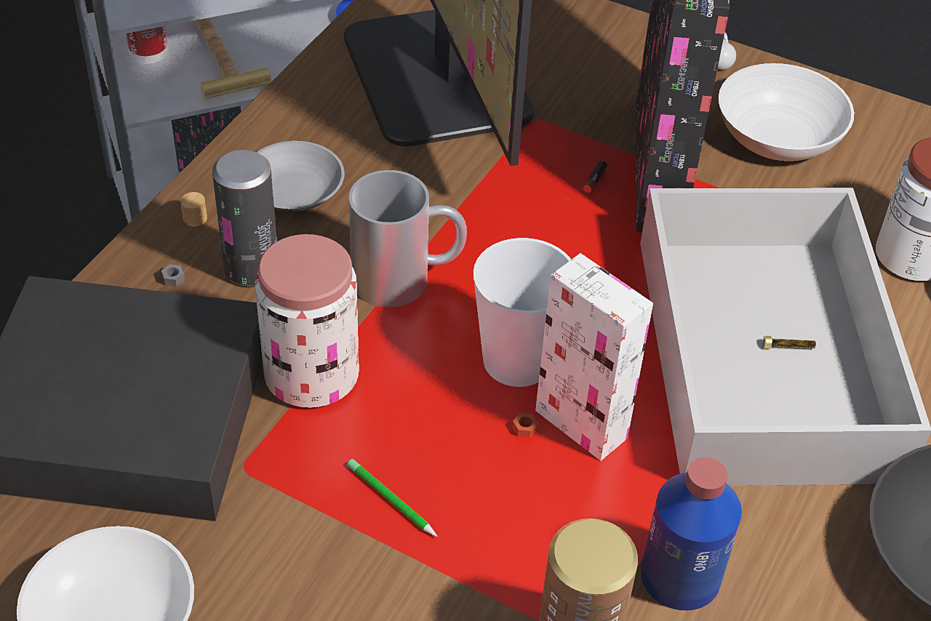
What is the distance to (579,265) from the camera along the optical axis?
47.27 inches

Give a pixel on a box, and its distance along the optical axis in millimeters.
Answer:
[676, 93], 1354 millimeters

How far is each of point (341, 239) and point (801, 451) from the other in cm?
50.3

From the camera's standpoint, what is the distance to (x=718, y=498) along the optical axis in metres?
1.112

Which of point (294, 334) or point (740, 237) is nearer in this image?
point (294, 334)

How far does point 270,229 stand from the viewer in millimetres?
1375

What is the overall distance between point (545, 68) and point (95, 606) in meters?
0.810

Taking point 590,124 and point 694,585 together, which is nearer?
point 694,585

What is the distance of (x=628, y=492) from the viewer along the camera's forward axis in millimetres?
1265

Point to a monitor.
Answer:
(433, 76)

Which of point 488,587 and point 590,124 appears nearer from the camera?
point 488,587

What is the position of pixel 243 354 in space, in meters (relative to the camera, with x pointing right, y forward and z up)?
(-0.194, 1.282, -0.038)

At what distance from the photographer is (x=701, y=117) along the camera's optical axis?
1.372 meters

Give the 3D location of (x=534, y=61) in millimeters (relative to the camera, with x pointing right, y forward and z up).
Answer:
(79, 1672, 284)

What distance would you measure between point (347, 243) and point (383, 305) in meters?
0.094

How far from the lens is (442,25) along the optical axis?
156.0cm

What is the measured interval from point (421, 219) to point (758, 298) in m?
0.343

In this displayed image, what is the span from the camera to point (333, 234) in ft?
4.818

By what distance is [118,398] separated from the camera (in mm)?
1244
